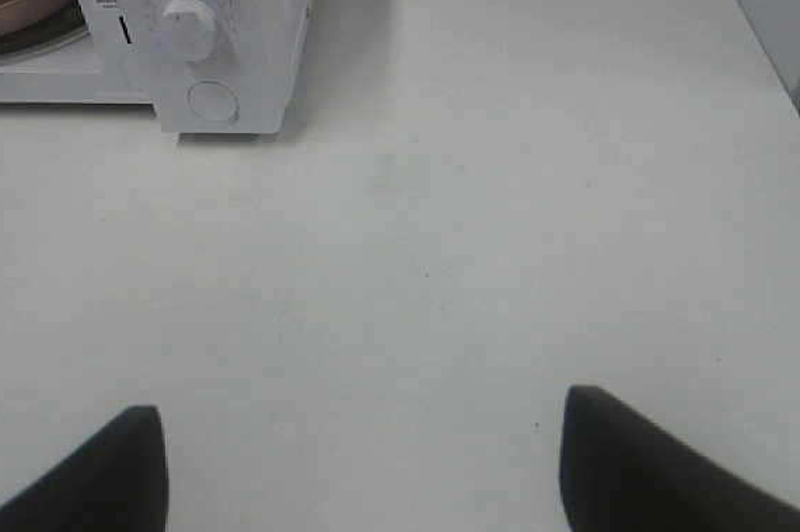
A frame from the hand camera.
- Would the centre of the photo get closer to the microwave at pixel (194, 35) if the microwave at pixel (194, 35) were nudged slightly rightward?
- Yes
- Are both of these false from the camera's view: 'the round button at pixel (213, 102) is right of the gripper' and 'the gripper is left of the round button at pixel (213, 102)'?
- Yes
